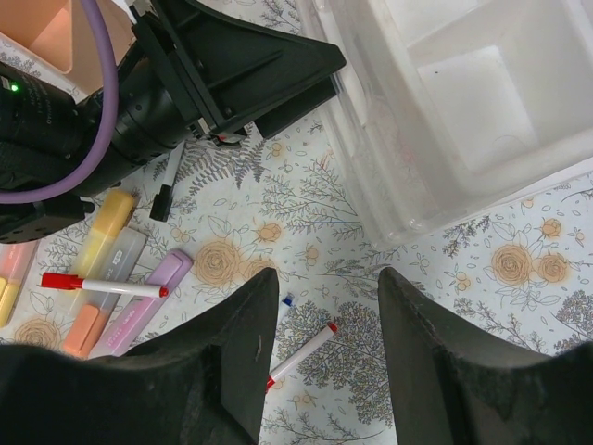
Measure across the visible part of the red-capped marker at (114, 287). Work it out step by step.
Real size ≈ 10.5 cm
Opposite edges: (42, 279), (167, 293)
Size in pixels = √((167 - 42)² + (293 - 279)²) = 126 px
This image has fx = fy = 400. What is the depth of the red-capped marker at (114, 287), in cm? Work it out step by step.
Depth = focal length · real size / size in pixels = 400 · 10.5 / 126 = 33.3 cm
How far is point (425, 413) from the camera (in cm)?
7.5
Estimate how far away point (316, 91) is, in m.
0.30
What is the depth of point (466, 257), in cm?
38.3
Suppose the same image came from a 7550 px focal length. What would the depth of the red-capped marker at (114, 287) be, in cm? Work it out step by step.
Depth = focal length · real size / size in pixels = 7550 · 10.5 / 126 = 629.2 cm
